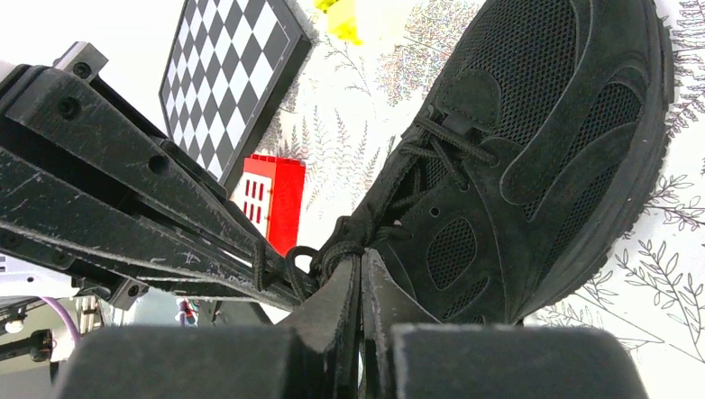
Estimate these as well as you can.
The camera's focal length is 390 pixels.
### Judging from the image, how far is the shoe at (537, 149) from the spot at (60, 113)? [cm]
About 16.7 cm, straight-line.

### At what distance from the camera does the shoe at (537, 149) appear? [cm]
14.8 cm, roughly.

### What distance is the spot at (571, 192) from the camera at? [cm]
Roughly 15.1 cm from the viewpoint.

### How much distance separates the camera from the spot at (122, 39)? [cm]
That's 64.3 cm.

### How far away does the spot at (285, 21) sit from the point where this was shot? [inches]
Its depth is about 14.6 in.

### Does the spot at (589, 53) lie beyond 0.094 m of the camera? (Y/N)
Y

